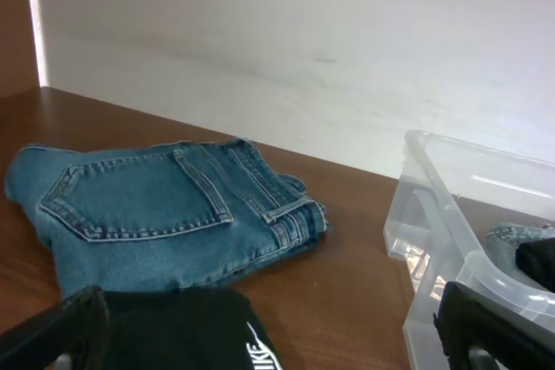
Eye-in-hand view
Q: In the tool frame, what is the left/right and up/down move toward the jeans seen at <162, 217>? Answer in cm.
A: It's 10.4 cm to the left and 9.4 cm down in the gripper's frame.
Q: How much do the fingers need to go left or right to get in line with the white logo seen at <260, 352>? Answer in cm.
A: I'd say 1.1 cm to the left.
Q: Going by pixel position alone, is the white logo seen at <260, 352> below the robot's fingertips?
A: Yes.
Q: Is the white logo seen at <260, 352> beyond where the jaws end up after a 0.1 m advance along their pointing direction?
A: No
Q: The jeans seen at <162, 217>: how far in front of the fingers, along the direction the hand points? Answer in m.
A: Approx. 0.193 m.
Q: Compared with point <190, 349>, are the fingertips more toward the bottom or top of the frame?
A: The fingertips are nearer the top of the frame than point <190, 349>.
